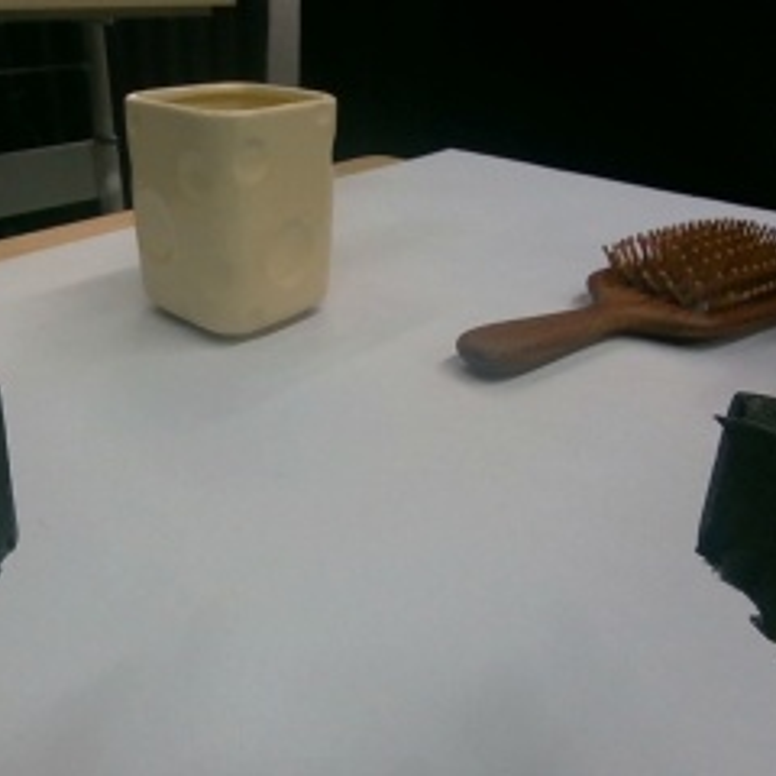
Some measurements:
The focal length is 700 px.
- If the cup were turned to face toward the hairbrush, which way would it face in the image, right or left? Return JSON.
- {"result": "right"}
- So that the arms' paths don't cross, which object should the right-hand arm in the image handle, the cup or the hairbrush? Return JSON.
- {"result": "the hairbrush"}
- Turn the image upside down: which of the handle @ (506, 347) or the cup would now appear lower? Return JSON.
- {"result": "the cup"}
- With the camera turning leftward, would whatever is at the centre of the current view leave the shot later or earlier than the handle? Return JSON.
- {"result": "later"}
- If this photo were flipped upside down, would the handle appear below the cup? Return JSON.
- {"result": "no"}
